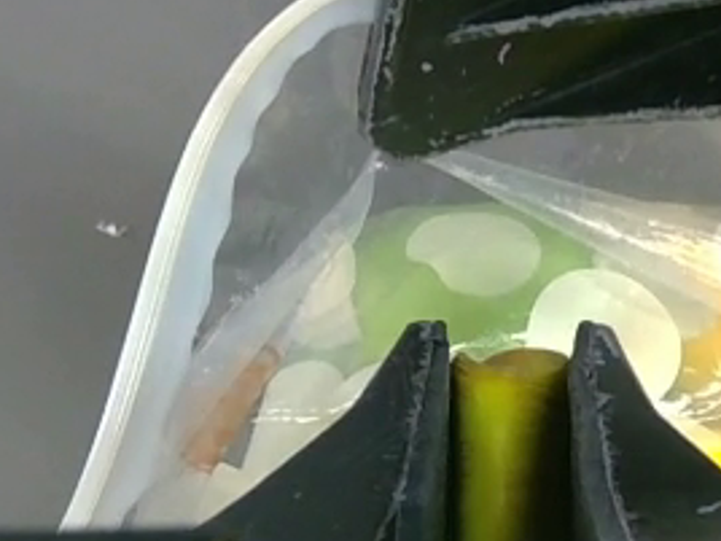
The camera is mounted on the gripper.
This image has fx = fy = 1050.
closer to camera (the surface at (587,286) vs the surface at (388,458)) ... The surface at (388,458)
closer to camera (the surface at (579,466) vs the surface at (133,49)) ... The surface at (579,466)
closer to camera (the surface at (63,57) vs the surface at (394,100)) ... The surface at (394,100)
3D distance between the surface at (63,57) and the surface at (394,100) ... 180 mm
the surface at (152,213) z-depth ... 305 mm
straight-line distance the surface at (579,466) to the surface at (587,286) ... 185 mm
